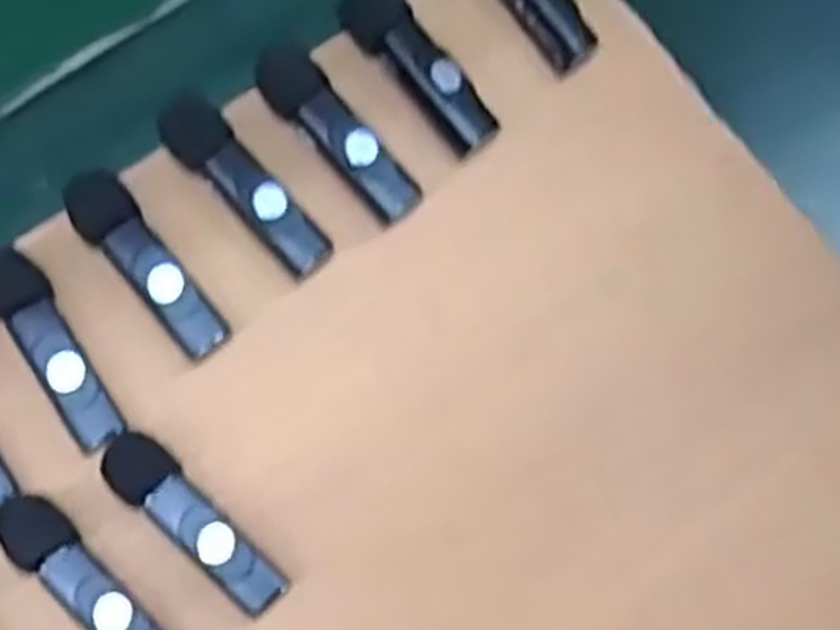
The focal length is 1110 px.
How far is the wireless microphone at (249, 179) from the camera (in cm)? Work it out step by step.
Opposite edges: (168, 105), (326, 263)
True span across the line of sight ≈ 6.8 cm
Span in pixels = √((326 - 168)² + (263 - 105)²) = 223 px
Distance = focal length × true span / span in pixels = 1110 × 6.8 / 223 = 33.8 cm
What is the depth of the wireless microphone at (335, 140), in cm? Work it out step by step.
Opposite edges: (265, 51), (405, 217)
True span across the line of sight ≈ 6.7 cm
Span in pixels = √((405 - 265)² + (217 - 51)²) = 217 px
Distance = focal length × true span / span in pixels = 1110 × 6.7 / 217 = 34.3 cm
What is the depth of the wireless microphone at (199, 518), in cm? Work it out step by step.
Opposite edges: (110, 441), (273, 604)
True span across the line of sight ≈ 6.5 cm
Span in pixels = √((273 - 110)² + (604 - 441)²) = 231 px
Distance = focal length × true span / span in pixels = 1110 × 6.5 / 231 = 31.2 cm
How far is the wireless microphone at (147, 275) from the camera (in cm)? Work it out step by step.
Opposite edges: (77, 177), (209, 355)
True span across the line of sight ≈ 6.6 cm
Span in pixels = √((209 - 77)² + (355 - 177)²) = 222 px
Distance = focal length × true span / span in pixels = 1110 × 6.6 / 222 = 33.0 cm
